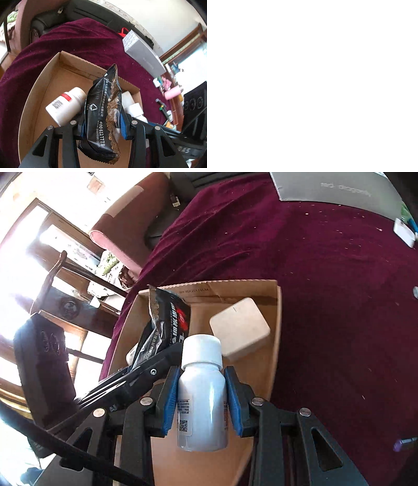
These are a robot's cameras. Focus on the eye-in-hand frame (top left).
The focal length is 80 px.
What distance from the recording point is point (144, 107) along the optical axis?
23.7 centimetres

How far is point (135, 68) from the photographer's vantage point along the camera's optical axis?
327 mm

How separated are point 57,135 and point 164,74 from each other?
1574 millimetres

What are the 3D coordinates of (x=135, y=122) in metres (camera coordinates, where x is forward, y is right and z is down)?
(0.074, 0.034, 0.041)

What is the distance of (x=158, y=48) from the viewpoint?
1362 millimetres

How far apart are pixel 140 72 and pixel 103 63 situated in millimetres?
216

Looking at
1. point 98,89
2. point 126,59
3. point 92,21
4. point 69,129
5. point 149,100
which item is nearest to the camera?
point 69,129

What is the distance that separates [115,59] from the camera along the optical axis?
264mm

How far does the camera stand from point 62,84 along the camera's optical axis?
0.125 metres

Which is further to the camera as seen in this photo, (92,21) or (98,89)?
(92,21)

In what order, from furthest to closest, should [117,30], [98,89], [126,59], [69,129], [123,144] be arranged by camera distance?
1. [117,30]
2. [126,59]
3. [123,144]
4. [98,89]
5. [69,129]

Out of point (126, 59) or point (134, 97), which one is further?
point (126, 59)

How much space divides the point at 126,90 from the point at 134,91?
0.021 metres

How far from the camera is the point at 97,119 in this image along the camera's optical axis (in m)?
0.078

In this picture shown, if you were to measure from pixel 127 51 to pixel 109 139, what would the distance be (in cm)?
36.4

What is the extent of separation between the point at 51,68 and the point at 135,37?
36.5 centimetres

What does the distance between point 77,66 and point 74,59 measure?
1.5 cm

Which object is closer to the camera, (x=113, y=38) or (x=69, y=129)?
(x=69, y=129)

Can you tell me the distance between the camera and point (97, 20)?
93.8cm

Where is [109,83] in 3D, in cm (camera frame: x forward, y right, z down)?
(10.3, 0.8, -0.1)

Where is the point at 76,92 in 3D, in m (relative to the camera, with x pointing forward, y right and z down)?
(0.107, -0.038, 0.012)

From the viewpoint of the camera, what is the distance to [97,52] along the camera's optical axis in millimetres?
223

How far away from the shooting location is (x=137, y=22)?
106.4 cm
